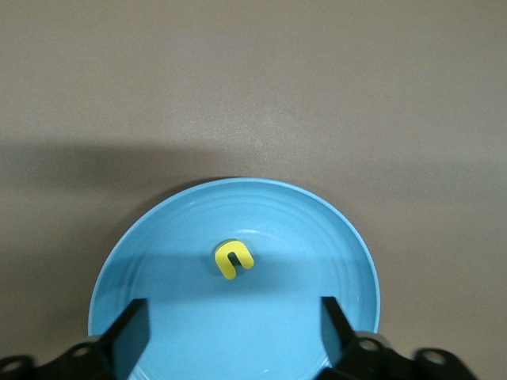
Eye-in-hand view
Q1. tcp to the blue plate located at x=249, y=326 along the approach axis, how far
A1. 6 centimeters

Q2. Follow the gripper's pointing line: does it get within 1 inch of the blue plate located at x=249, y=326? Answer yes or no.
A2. No

